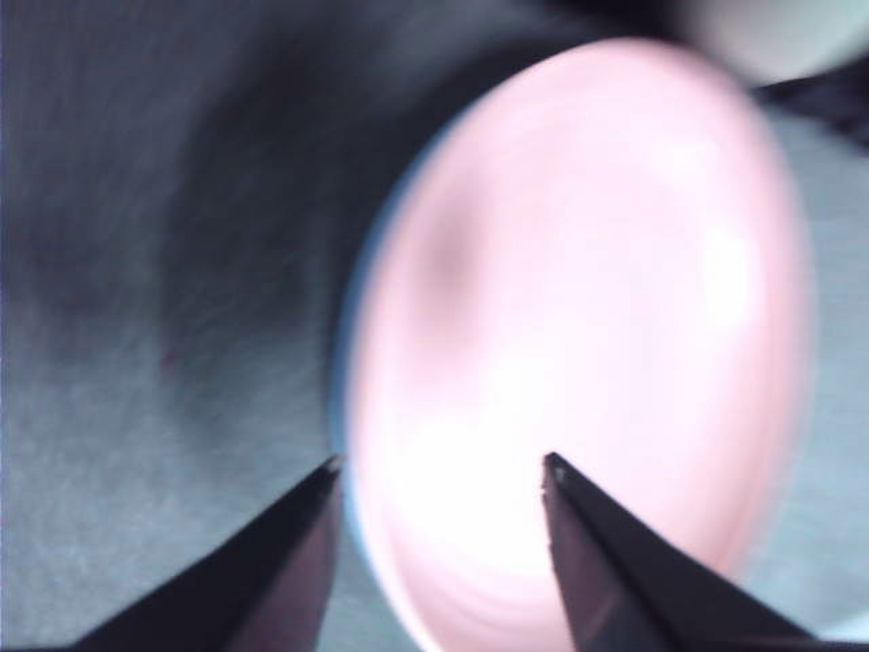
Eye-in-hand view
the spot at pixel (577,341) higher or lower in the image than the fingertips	higher
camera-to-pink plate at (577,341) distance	221 millimeters
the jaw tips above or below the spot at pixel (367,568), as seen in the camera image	above
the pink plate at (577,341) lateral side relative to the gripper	right
